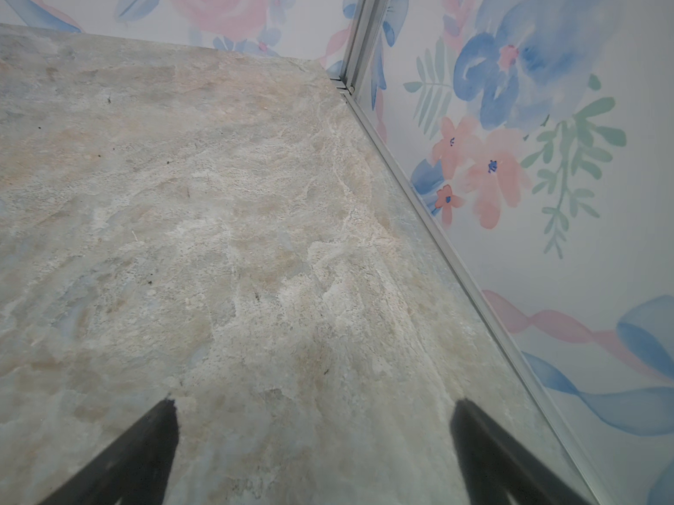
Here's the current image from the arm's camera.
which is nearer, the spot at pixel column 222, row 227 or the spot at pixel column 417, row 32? spot at pixel column 222, row 227
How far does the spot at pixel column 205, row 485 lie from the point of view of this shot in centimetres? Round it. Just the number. 15
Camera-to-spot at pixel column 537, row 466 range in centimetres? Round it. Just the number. 7
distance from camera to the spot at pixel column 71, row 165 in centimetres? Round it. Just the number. 24
